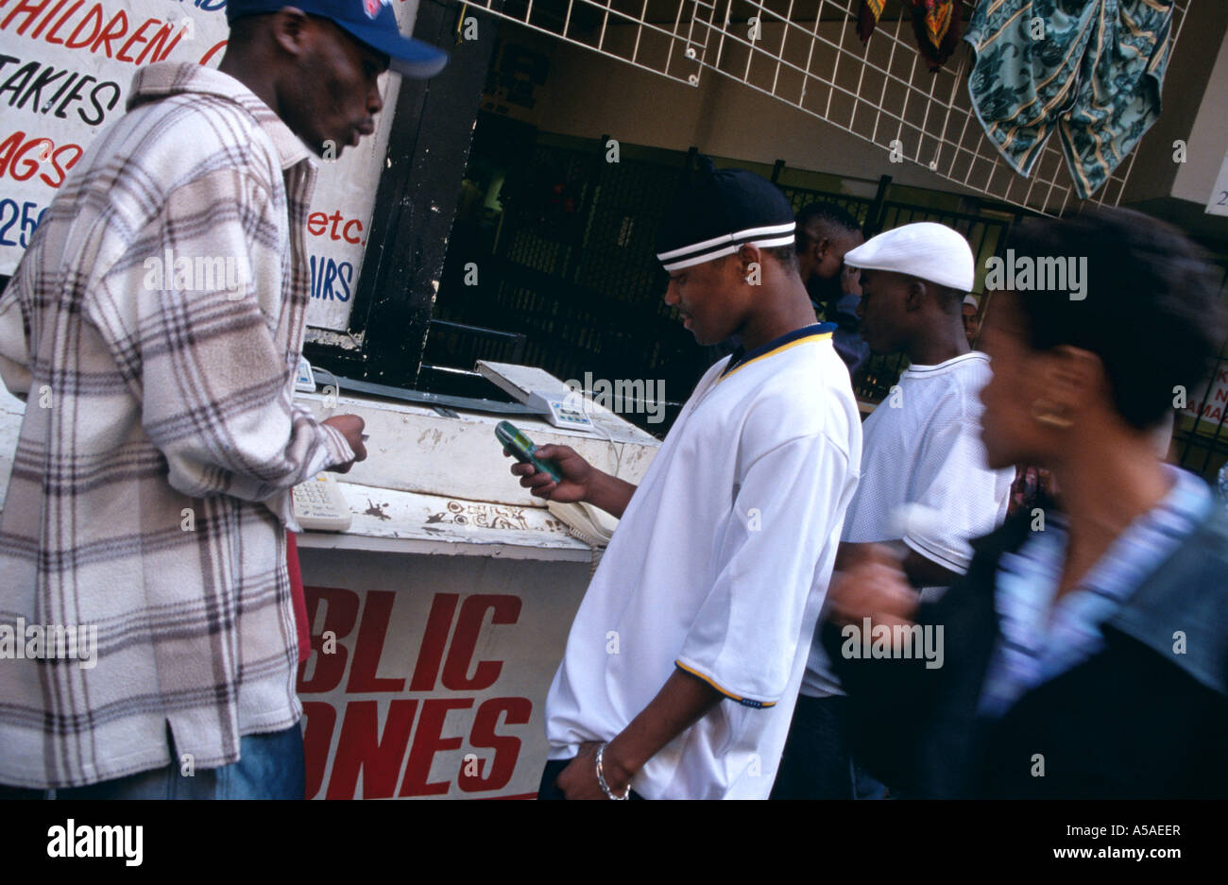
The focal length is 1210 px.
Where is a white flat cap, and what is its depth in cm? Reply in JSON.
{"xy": [919, 254], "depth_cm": 218.0}
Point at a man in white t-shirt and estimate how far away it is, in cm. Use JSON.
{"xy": [708, 532], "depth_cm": 164.3}
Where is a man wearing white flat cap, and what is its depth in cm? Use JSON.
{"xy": [905, 463], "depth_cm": 208.7}
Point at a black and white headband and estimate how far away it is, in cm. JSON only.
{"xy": [728, 246], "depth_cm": 167.0}
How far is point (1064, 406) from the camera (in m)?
1.305
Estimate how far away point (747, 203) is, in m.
1.661
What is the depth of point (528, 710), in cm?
238.2
